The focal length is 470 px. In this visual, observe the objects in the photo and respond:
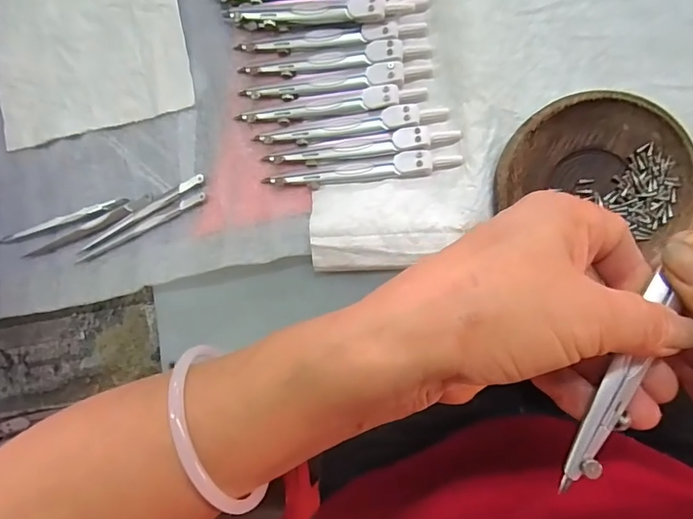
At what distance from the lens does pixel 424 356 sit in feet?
0.46

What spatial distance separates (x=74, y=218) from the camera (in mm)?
342

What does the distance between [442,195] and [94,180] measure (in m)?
0.25

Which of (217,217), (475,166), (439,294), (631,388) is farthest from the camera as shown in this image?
(217,217)

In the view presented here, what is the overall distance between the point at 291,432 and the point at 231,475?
30 mm

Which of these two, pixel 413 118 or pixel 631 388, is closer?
pixel 631 388

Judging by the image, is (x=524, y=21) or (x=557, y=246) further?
(x=524, y=21)

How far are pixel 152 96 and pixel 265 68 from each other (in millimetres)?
85

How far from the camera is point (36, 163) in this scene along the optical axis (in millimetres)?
354

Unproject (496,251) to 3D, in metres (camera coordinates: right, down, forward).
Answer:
(0.049, -0.003, 0.154)

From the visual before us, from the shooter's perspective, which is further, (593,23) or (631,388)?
(593,23)

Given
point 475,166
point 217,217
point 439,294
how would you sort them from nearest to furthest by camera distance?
point 439,294 < point 475,166 < point 217,217

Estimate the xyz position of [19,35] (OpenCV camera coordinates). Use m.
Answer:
(-0.249, -0.171, 0.358)

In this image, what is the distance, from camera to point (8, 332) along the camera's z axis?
358 millimetres

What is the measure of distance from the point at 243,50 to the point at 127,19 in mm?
92

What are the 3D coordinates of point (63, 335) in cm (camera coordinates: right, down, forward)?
(-20.9, 5.6, 34.7)

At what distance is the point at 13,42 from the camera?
0.36 metres

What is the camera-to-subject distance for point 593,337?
0.15 m

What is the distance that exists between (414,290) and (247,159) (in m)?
0.22

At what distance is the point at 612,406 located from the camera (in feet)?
0.60

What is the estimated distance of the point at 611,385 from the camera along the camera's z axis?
18.2cm

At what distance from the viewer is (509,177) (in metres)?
0.29

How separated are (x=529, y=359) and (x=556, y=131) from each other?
7.58 inches
